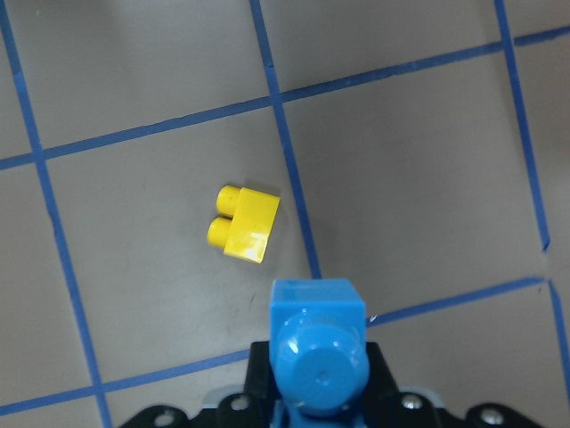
The actual distance between pixel (438, 303) and pixel (46, 389) is close to 41 centimetres.
The real-world distance between pixel (26, 226) and pixel (167, 113) is approximately 18 centimetres.
The Euclidean distance from pixel (220, 181) to pixel (427, 203) measures 21 centimetres.
